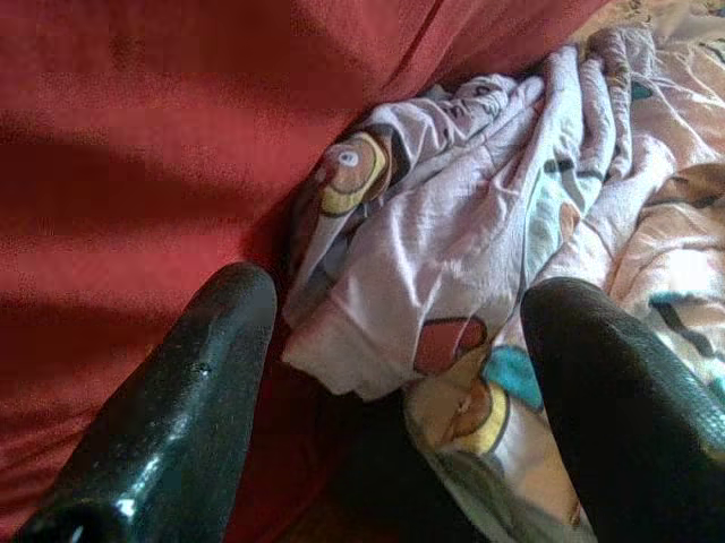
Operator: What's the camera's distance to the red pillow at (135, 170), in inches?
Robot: around 5.0 in
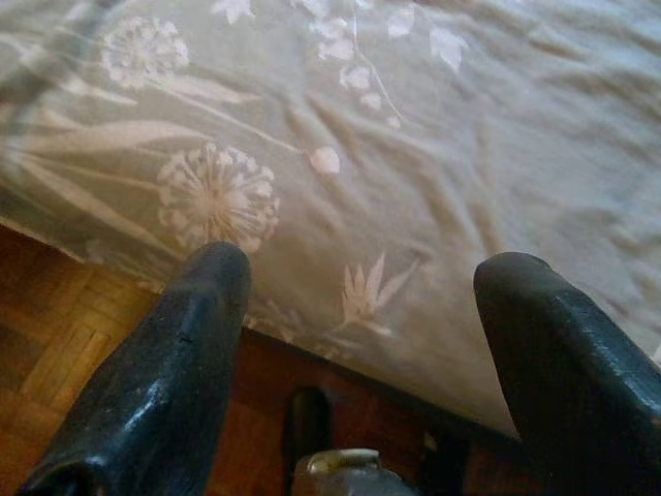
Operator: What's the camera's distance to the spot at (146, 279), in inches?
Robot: around 17.0 in
